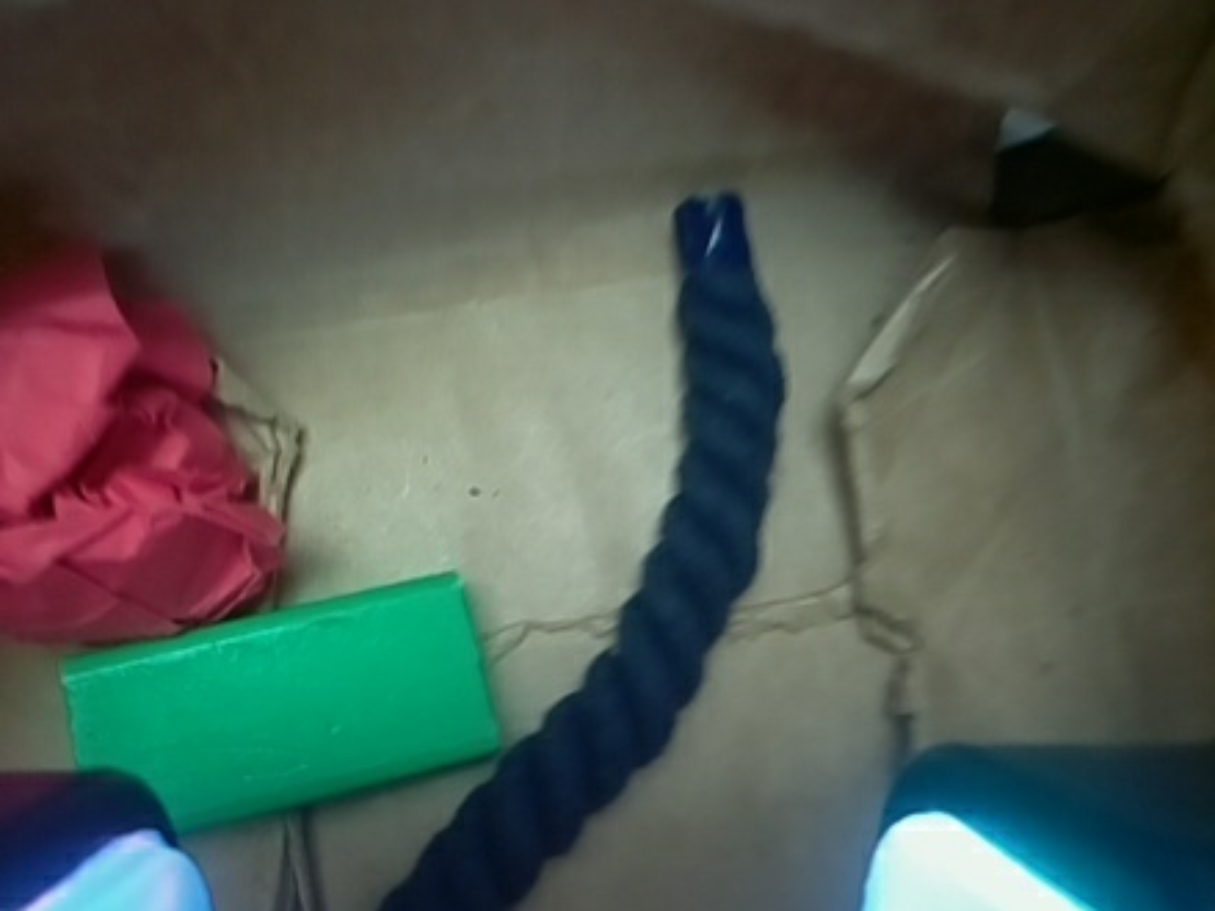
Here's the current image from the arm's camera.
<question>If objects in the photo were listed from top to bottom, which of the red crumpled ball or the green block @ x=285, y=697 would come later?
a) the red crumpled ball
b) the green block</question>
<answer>b</answer>
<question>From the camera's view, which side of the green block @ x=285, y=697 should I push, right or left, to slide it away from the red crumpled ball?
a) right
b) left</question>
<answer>b</answer>
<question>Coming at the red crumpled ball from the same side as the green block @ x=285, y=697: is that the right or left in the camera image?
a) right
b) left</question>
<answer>a</answer>
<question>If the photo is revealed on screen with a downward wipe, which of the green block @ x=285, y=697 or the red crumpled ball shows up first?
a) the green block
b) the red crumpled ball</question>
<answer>b</answer>
